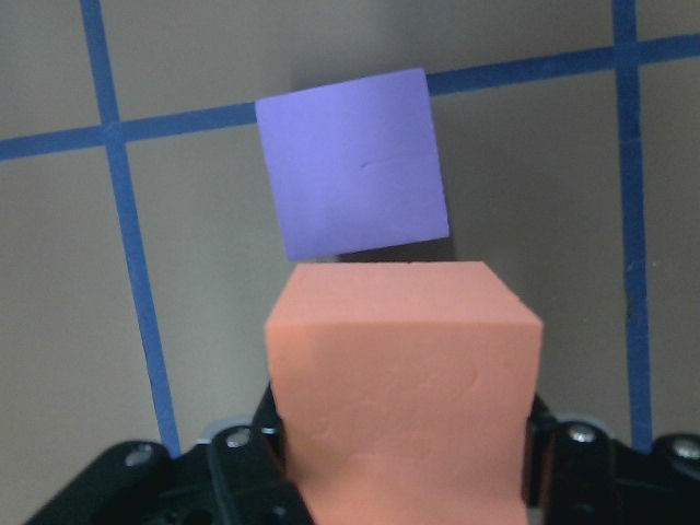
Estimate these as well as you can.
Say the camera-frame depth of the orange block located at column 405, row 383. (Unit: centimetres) Approximately 11.8 cm
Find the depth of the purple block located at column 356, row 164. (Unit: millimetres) Approximately 179 mm
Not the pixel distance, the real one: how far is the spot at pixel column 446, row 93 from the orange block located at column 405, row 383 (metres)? Approximately 0.157 m
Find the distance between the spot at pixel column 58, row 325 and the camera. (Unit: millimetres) Approximately 264 mm
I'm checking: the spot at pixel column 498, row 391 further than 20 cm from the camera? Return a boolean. False
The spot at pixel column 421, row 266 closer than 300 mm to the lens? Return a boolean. True
